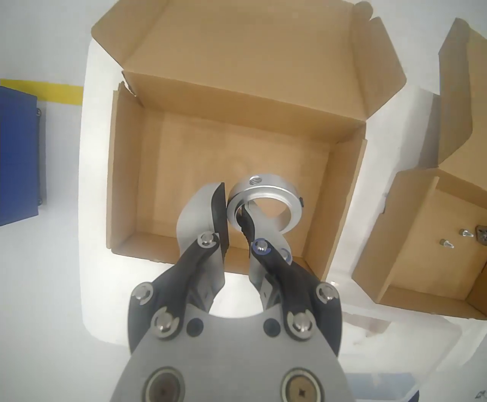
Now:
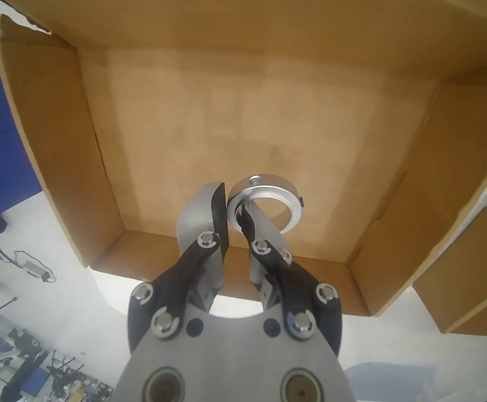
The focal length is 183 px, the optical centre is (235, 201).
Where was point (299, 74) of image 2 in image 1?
[265, 138]
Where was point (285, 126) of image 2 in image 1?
[258, 163]
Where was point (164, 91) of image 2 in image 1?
[192, 138]
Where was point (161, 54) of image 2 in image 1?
[195, 120]
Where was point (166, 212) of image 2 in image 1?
[175, 216]
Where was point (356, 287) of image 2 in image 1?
[308, 270]
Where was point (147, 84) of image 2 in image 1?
[183, 133]
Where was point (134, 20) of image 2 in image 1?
[190, 103]
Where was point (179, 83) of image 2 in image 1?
[202, 136]
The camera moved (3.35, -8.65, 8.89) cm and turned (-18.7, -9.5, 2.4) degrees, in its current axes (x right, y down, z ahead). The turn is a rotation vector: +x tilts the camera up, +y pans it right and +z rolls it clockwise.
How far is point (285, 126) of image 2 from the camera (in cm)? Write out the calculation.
In image 1: (258, 163)
Lens distortion: small
Without the rotation = (258, 163) rotated by (18.7, 9.5, -2.4) degrees = (292, 88)
Shift in y = 88 - 126 = -38 px
Pixels from centre = 88 - 201 = -113 px
Depth = (focal length · move down - pixels from centre · move ahead) / shift = (183 · (-8.65) - (-113) · 8.89) / (-38) = (-1582.95 - (-1004.57)) / (-38) = -578.38 / (-38) = 15.2 cm
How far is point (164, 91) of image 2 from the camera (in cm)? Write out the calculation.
In image 1: (192, 138)
Lens distortion: small
Without the rotation = (192, 138) rotated by (18.7, 9.5, -2.4) degrees = (214, 65)
Shift in x = 214 - 164 = 50 px
Pixels from centre = 214 - 235 = -21 px
Depth = (focal length · move right - pixels from centre · move ahead) / shift = (183 · 3.35 - (-21) · 8.89) / 50 = (613.05 - (-186.69)) / 50 = 799.74 / 50 = 16.0 cm
